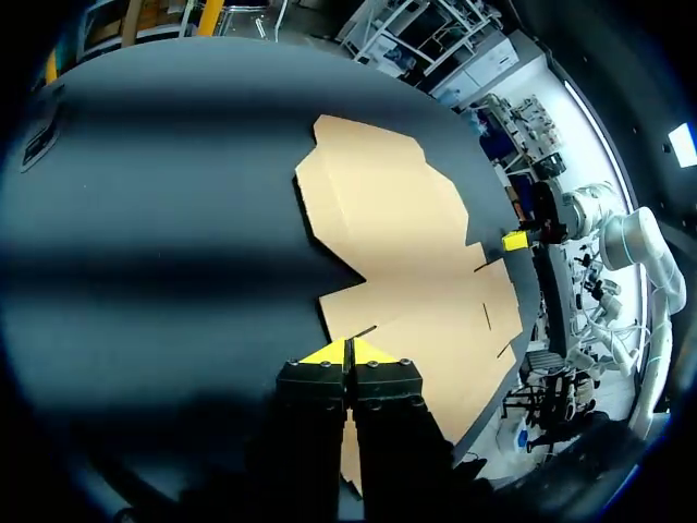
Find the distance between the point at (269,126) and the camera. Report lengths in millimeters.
The point at (269,126) sits about 184 mm away.
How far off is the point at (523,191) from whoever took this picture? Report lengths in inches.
It's roughly 123.5 in from the lens.
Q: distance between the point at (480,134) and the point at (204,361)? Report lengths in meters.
It's about 3.994 m.
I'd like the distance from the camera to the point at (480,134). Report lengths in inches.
111.7 in from the camera.
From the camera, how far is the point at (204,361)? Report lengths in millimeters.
I'd say 106 mm.
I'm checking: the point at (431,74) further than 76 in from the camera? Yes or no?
Yes
